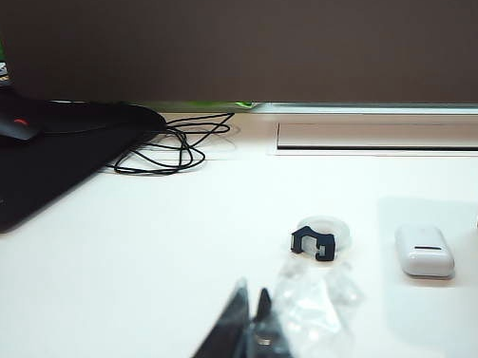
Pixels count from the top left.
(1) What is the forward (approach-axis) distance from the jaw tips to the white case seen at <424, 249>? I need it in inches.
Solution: About 7.9in.
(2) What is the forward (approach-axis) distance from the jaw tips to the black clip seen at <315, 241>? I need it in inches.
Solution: About 8.7in.
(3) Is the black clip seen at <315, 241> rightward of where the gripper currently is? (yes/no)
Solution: Yes
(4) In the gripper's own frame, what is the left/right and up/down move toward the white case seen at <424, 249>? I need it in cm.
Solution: It's 11.3cm to the right and 17.9cm down.
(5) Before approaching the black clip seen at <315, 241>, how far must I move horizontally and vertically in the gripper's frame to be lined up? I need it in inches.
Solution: It's 0.9in to the right and 7.5in down.
